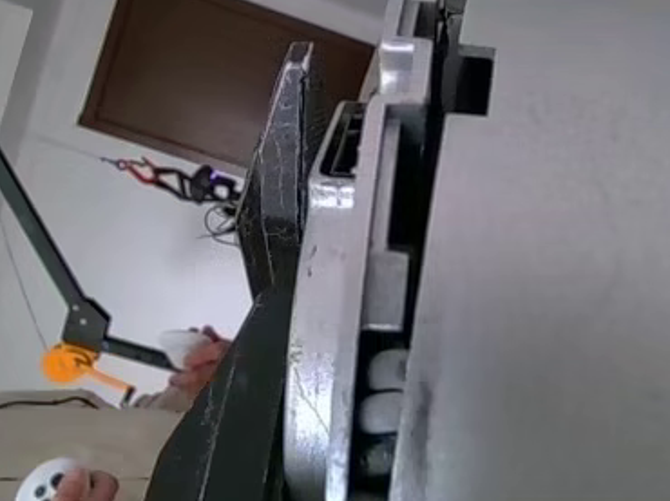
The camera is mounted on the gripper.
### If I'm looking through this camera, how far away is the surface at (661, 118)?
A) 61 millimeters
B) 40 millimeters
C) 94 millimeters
A

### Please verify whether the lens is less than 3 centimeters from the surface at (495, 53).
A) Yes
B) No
B

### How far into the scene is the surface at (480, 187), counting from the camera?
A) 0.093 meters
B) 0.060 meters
B

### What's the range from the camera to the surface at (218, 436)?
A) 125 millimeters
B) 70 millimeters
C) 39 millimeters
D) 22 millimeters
B

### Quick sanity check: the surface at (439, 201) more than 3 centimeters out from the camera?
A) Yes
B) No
A

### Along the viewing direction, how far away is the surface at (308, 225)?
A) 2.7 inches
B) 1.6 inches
A

